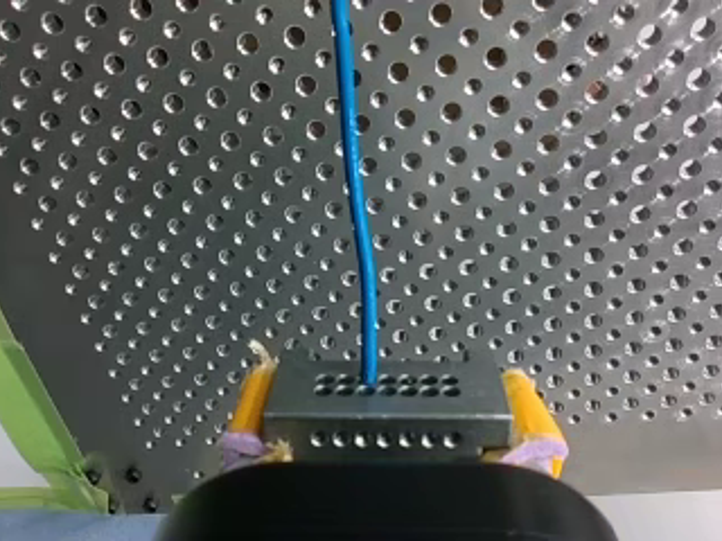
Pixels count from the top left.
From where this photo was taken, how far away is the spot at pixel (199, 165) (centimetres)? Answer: Its depth is about 32.0 centimetres.
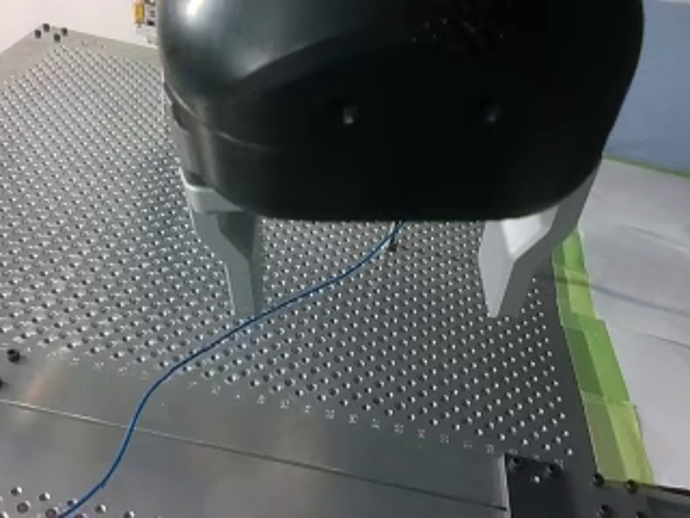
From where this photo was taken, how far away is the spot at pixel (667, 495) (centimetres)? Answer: Its depth is about 56.1 centimetres.
